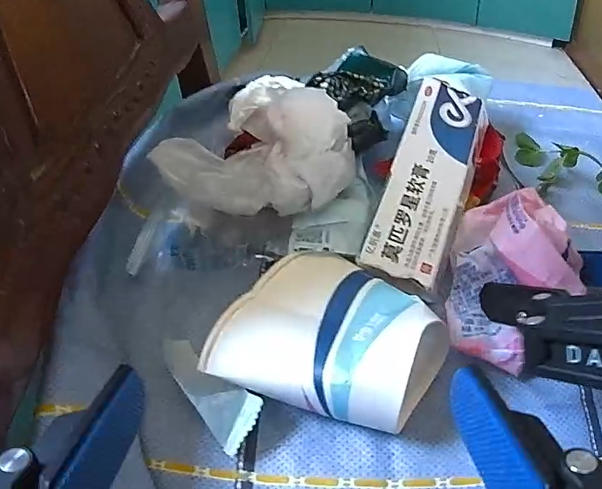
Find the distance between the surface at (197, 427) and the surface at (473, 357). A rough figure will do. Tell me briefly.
Somewhere around 14 cm.

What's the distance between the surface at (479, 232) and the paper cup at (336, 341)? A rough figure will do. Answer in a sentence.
It comes to 9 cm.

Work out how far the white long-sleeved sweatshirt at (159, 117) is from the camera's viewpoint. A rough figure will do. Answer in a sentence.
I can't see the white long-sleeved sweatshirt here.

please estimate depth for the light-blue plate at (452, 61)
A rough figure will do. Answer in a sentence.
No light-blue plate in view, so I can't say.

